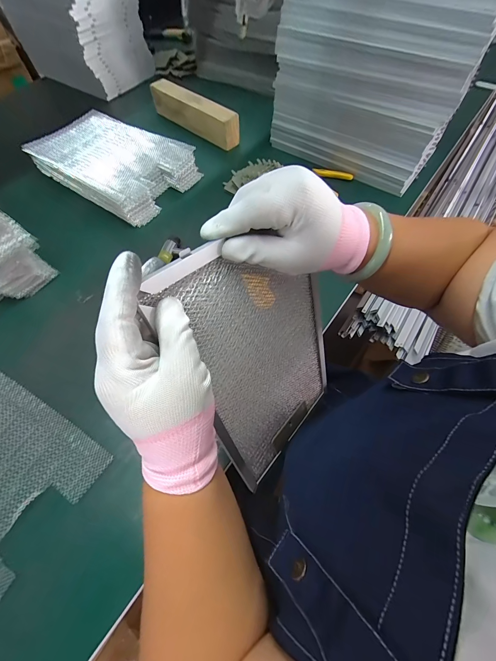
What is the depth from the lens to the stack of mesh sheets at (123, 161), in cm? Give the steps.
Edges: (28, 142), (156, 216)
Physical size across the view ≈ 33.9 cm
Apparent size = sqrt((156 - 28)^2 + (216 - 142)^2) = 148 px
Focal length ≈ 270 px
Depth = focal length * physical size / apparent size = 270 * 33.9 / 148 = 61.8 cm
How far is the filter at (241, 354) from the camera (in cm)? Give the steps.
Edges: (145, 277), (262, 478)
Physical size across the view ≈ 27.8 cm
Apparent size = sqrt((262 - 145)^2 + (478 - 277)^2) = 233 px
Depth = focal length * physical size / apparent size = 270 * 27.8 / 233 = 32.2 cm
